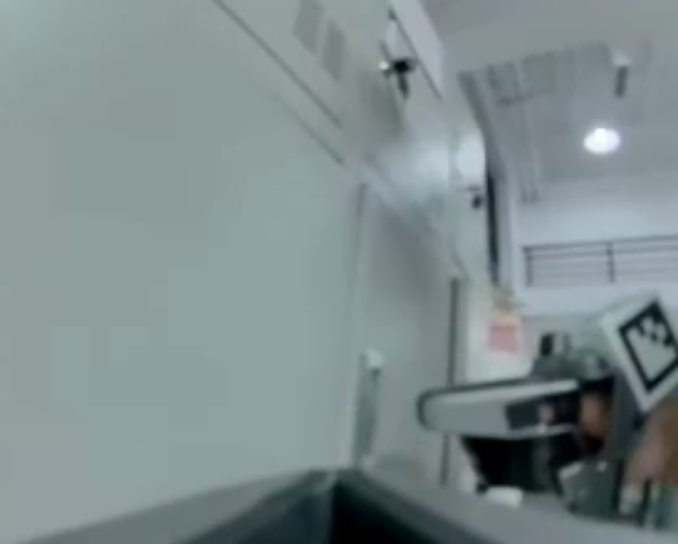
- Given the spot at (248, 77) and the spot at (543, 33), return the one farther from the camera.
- The spot at (543, 33).
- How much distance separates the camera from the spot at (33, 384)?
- About 10.3 cm.
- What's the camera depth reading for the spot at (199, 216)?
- About 17.3 cm.
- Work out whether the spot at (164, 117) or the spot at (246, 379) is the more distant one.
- The spot at (246, 379).
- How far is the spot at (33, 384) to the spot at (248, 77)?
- About 19.5 cm.
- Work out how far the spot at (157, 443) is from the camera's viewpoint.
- About 14.2 cm.
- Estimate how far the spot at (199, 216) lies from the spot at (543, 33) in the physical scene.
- About 174.6 cm.
